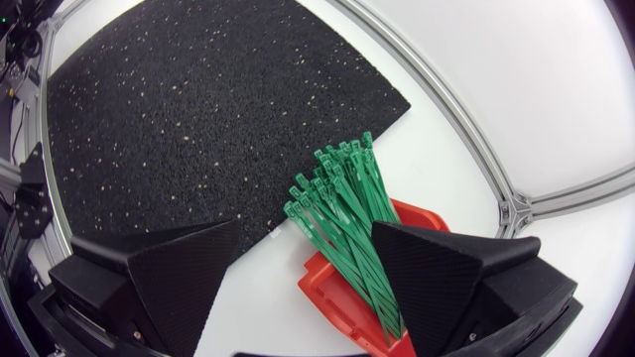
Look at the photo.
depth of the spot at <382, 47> 41.4 centimetres
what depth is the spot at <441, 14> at 29.7 centimetres
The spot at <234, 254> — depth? 25.0 centimetres
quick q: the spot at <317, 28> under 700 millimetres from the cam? yes
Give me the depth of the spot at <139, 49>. 28.8 centimetres
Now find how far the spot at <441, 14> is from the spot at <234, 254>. 52.2 centimetres
